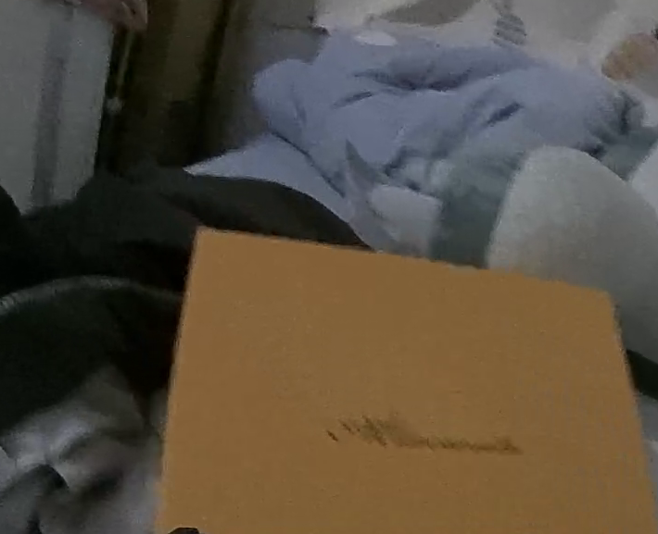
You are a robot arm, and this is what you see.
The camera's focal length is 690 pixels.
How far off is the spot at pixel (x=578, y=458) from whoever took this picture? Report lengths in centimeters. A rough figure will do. 38 centimeters
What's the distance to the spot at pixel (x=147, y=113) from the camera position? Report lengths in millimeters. 1366 millimeters
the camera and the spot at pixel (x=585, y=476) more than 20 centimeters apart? Yes
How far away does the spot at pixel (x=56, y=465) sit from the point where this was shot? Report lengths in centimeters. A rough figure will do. 34 centimeters
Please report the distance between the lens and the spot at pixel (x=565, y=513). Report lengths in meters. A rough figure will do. 0.36 meters
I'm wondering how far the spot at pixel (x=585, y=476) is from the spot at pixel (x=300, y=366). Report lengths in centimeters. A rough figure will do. 18 centimeters
